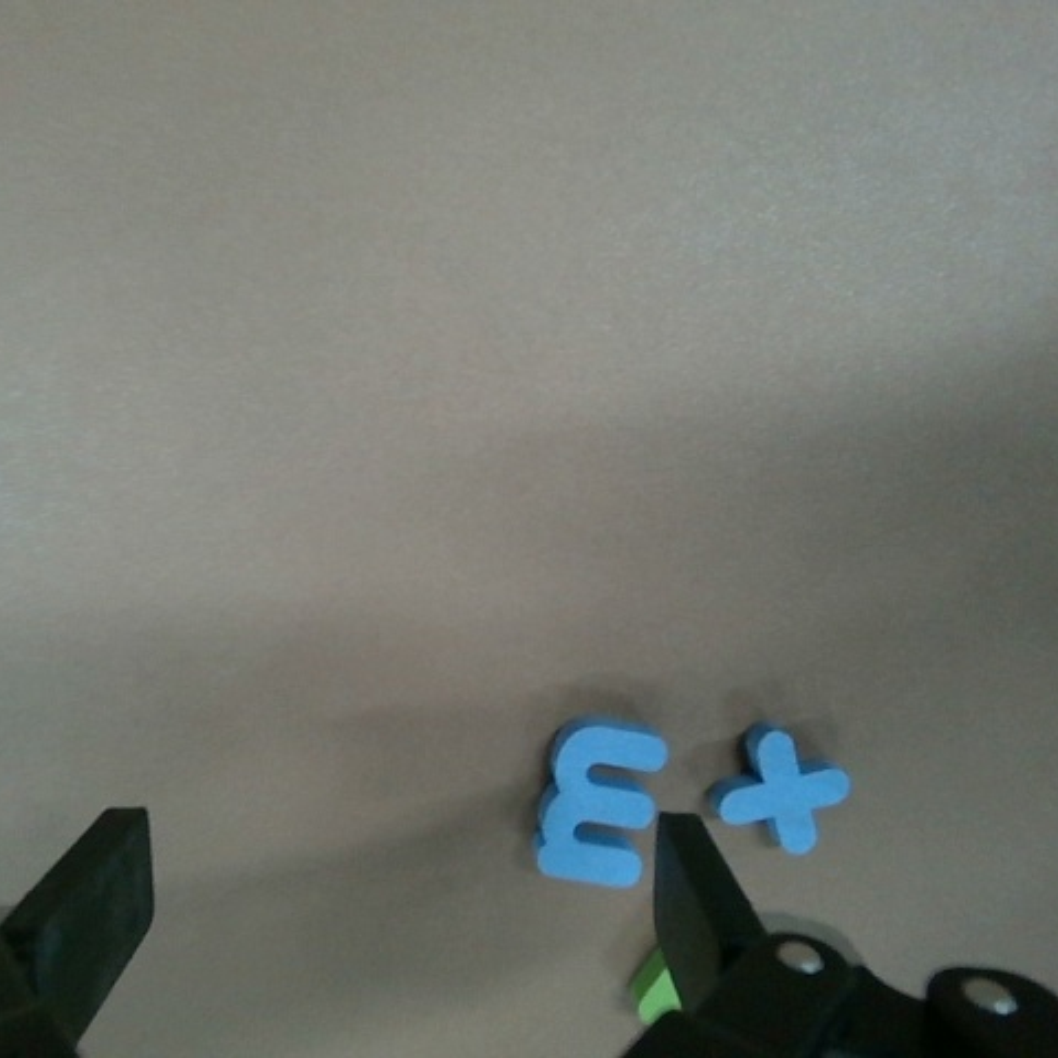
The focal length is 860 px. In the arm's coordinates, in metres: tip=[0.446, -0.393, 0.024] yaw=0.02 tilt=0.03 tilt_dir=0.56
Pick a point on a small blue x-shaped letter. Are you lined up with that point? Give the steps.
Small blue x-shaped letter: at (790, 787)
Where the gripper would land: (408, 797)
Offset right in the image ~ 0.087 m
Offset up in the image ~ 0.001 m
Image right, in the arm's axes = (cos(yaw), sin(yaw)) = (cos(0.02), sin(0.02)) = (1.000, 0.020)
Image up, in the arm's axes = (-sin(yaw), cos(yaw)) = (-0.020, 1.000)
Move = offset right * image right + offset up * image up = 0.087 * (1.000, 0.020) + 0.001 * (-0.020, 1.000) = (0.087, 0.003) m
New position = tip + move = (0.446, -0.393) + (0.087, 0.003) = (0.533, -0.390) m
Length of the move = sqrt(0.087**2 + 0.003**2) = 0.087 m
Lined up (within 0.02 m)? 0.087 >= 0.02, so no
